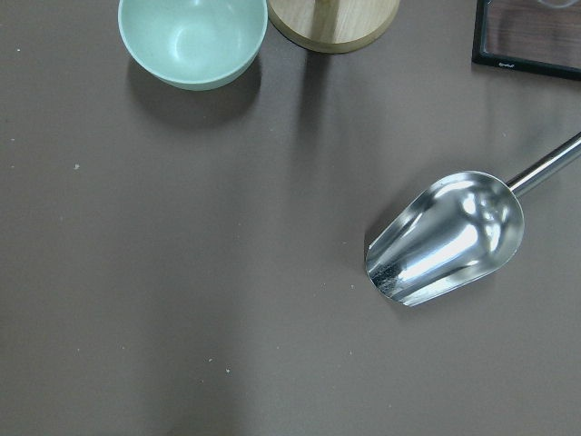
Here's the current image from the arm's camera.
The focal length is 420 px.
Compute the depth of point (182, 290) in camera coordinates. Give it in cm.
Answer:
40.3 cm
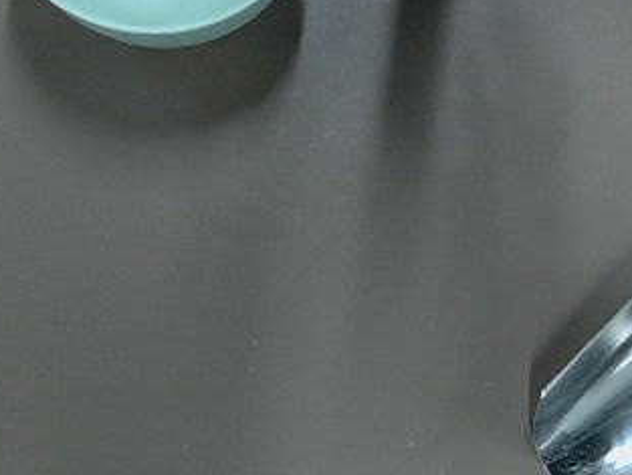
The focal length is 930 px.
Compute the depth of point (57, 395) in camera coordinates. Give it in cm.
Answer:
41.2 cm
